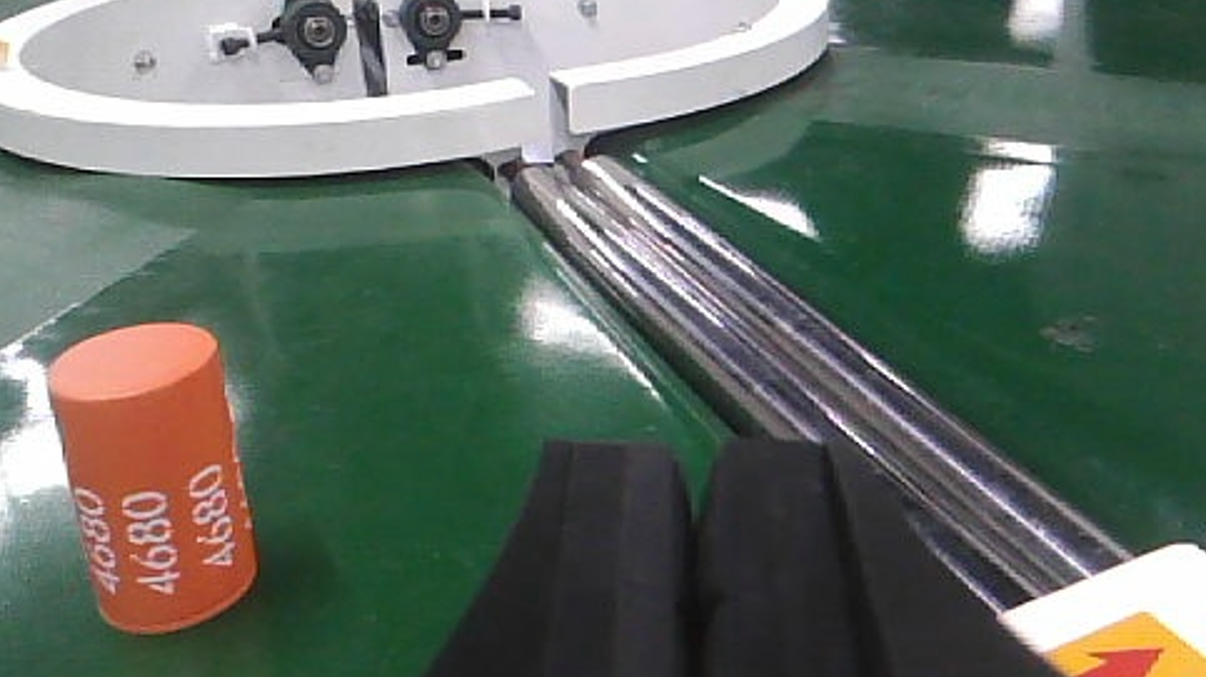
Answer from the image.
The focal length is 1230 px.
Give me a length estimate for the orange capacitor at [153, 475].
a. 76 centimetres
b. 37 centimetres
c. 18 centimetres
d. 9 centimetres
d

